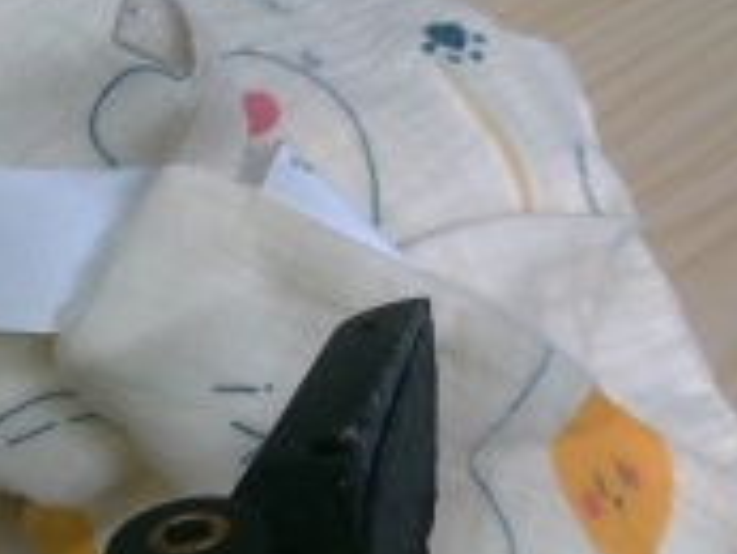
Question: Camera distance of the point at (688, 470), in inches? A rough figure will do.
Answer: About 7 in from the camera.

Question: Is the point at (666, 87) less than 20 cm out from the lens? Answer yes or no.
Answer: No.

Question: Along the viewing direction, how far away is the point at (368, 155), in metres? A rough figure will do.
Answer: 0.18 m from the camera.

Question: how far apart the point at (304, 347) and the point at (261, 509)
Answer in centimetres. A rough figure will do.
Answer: The distance is about 9 cm.

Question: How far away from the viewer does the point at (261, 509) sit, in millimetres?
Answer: Roughly 74 mm from the viewpoint.

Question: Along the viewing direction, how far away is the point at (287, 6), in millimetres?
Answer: 206 mm from the camera.

